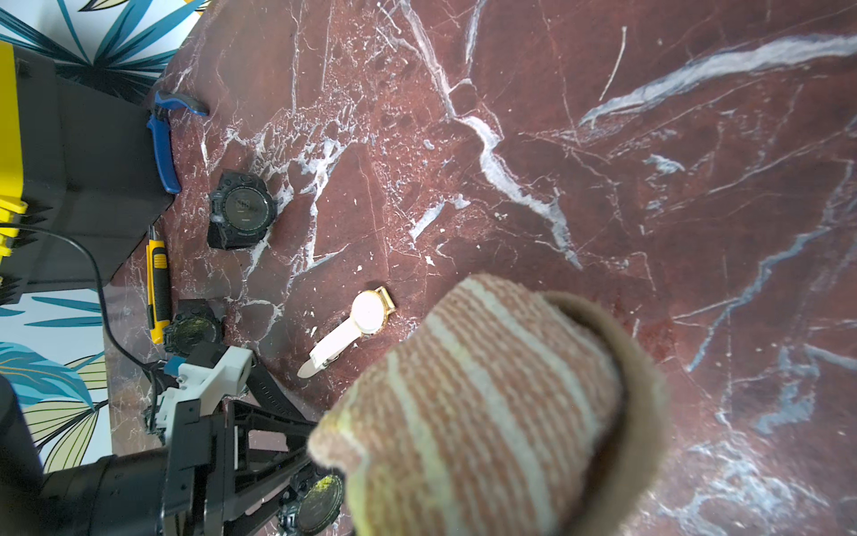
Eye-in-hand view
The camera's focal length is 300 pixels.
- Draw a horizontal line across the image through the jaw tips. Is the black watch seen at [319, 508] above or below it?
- The black watch seen at [319, 508] appears below the jaw tips in the image.
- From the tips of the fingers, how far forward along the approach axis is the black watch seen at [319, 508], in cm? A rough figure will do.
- The black watch seen at [319, 508]: 7 cm.
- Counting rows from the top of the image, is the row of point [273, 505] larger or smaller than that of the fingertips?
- The row number is larger for point [273, 505].
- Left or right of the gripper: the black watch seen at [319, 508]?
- It's left for the black watch seen at [319, 508].
